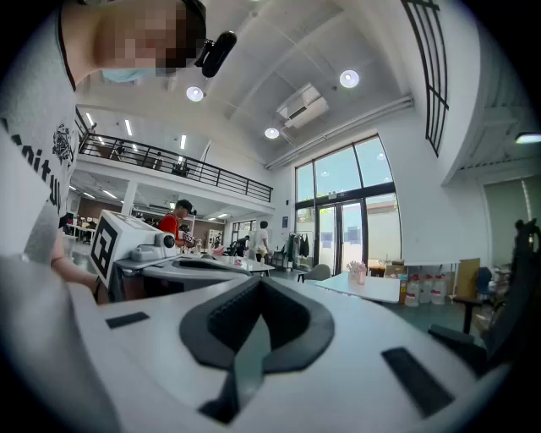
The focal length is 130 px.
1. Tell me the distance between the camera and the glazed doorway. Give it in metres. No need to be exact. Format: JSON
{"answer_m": 3.5}
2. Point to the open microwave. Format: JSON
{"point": null}
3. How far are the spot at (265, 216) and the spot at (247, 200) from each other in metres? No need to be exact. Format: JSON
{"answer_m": 1.5}
